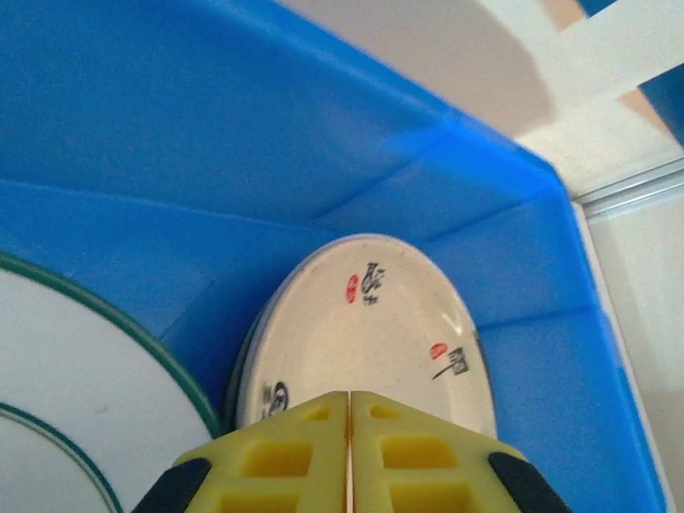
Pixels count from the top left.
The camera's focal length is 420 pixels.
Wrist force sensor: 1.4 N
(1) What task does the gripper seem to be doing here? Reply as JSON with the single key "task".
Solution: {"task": "picking up or placing dishes in a blue bin"}
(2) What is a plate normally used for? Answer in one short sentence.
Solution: A plate is normally used for serving and eating food.
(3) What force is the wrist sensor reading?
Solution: 1.4 N
(4) Check which of point (507, 258) and point (269, 170) is farther from the camera. Answer in a sentence.
Solution: Point (507, 258) is further away.
(5) Does point (182, 213) lie beyond 7.1 cm of the camera? (Y/N)
Solution: Y
(6) From where the camera is, is the cream plate at (369, 342) the more distant one compared to the bin at (161, 128)? (Y/N)
Solution: Y
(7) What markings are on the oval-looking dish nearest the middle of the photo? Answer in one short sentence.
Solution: It has black written characters with small red marks beside them.
